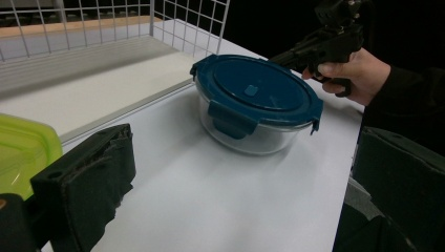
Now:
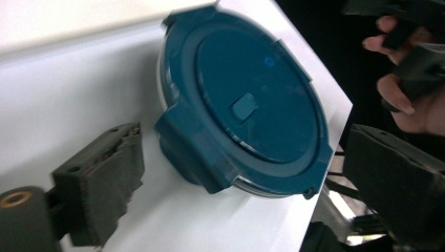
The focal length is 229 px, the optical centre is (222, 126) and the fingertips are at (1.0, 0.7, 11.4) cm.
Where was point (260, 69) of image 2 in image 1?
[253, 73]
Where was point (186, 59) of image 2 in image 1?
[210, 80]
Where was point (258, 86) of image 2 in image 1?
[255, 80]
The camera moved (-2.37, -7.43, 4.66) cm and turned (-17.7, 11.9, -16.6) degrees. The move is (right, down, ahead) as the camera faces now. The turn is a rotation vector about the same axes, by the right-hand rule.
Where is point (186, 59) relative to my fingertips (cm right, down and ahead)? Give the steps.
Same point in image 1: (210, 80)
Lens distortion: small
Corrected for the turn = (210, 80) rotated by (17.7, -11.9, 16.6) degrees = (184, -12)
Parallax in y = -12 - 59 = -71 px
Pixels from centre = -12 - 126 = -138 px
Depth = (focal length × move down - pixels from centre × move ahead) / parallax = (229 × (-7.43) - (-138) × 4.66) / (-71) = (-1701.47 - (-643.08)) / (-71) = -1058.39 / (-71) = 14.9 cm
Right of the camera = (x - centre x) × depth / focal length = (186 - 222) × 14.9 / 229 = -2.3 cm
Down from the camera = (y - centre y) × depth / focal length = (59 - 126) × 14.9 / 229 = -4.4 cm
From the fingertips = (right, down, depth) - fingertips = (-2.3, -4.4, 14.9) - (1.0, 0.7, 11.4) = (-3.3, -5.1, 3.5) cm
Is that point where the fingertips would close? no
